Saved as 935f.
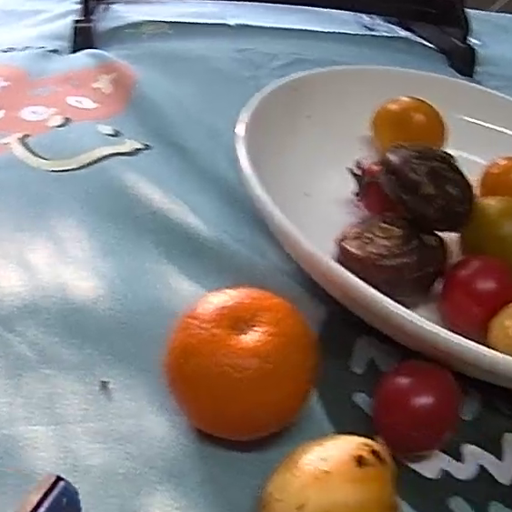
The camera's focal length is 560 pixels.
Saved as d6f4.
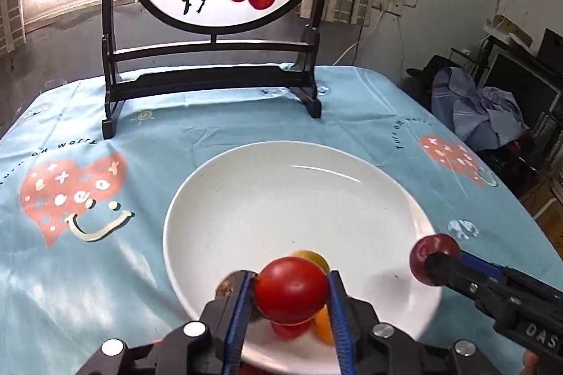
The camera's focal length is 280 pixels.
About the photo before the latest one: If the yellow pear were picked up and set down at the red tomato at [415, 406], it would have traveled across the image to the right.
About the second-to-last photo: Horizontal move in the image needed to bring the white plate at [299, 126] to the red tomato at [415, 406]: right.
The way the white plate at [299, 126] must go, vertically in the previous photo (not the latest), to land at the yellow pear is down.
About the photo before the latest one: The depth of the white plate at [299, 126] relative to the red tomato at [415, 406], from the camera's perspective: farther.
